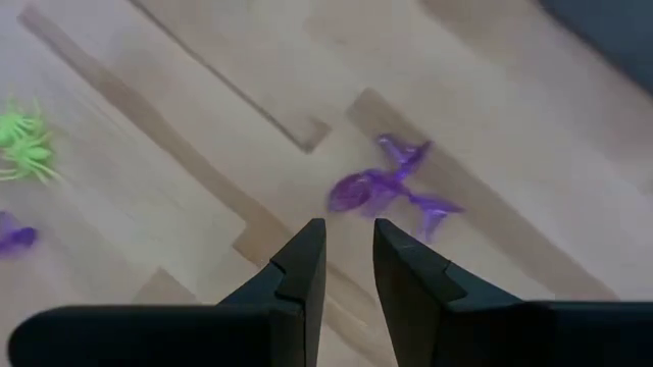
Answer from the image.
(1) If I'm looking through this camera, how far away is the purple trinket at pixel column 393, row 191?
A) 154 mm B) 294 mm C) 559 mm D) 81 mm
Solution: A
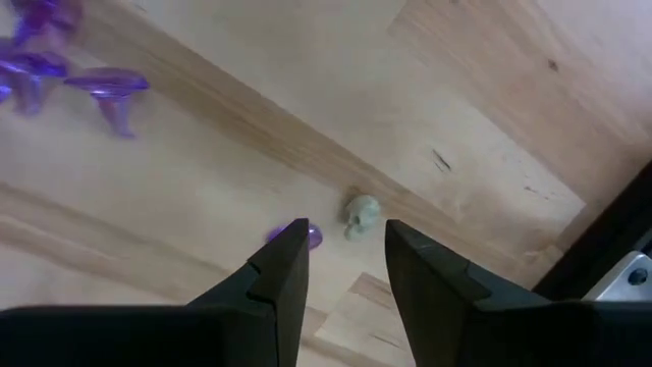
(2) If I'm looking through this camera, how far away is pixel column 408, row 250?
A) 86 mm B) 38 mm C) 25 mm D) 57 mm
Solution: A
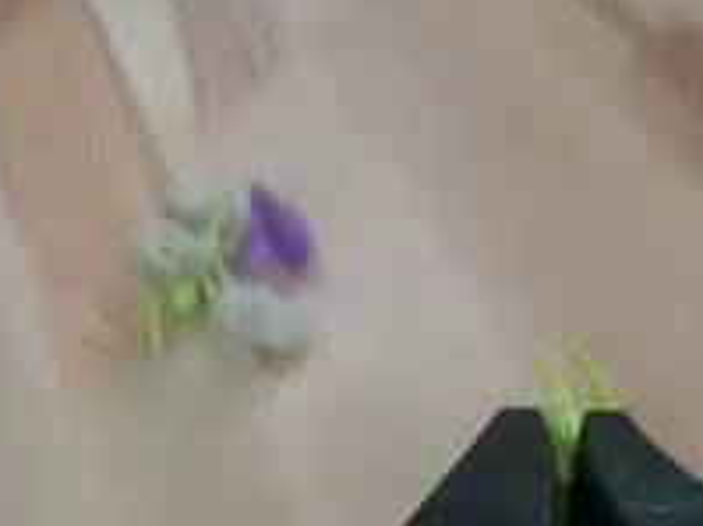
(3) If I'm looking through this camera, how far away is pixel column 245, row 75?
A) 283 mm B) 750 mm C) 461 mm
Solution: A
